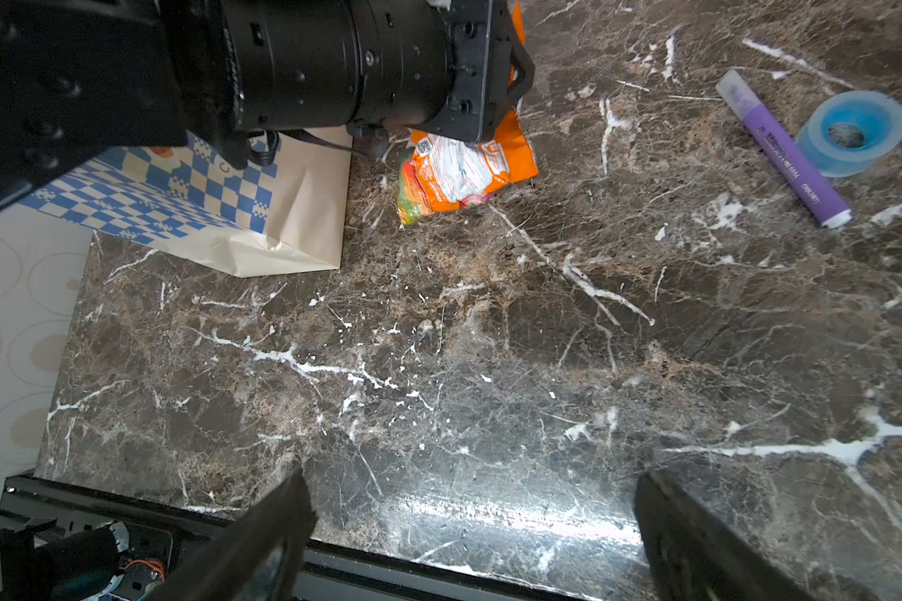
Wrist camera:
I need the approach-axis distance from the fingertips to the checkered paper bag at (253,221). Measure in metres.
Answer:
0.210 m.
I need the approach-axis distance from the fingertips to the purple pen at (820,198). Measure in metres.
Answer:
0.172 m.
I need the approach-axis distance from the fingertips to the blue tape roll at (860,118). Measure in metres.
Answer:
0.198 m.
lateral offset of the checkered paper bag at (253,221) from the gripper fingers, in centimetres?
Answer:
Left: 18.4 cm.
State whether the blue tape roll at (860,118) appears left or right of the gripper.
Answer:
Right.
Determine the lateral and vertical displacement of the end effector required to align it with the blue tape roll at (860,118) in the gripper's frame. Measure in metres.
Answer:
Right: 0.263 m, then up: 0.088 m.
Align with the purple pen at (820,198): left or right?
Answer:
Right.
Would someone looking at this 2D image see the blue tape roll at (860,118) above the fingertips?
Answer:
Yes.
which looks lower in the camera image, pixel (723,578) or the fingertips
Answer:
Pixel (723,578).
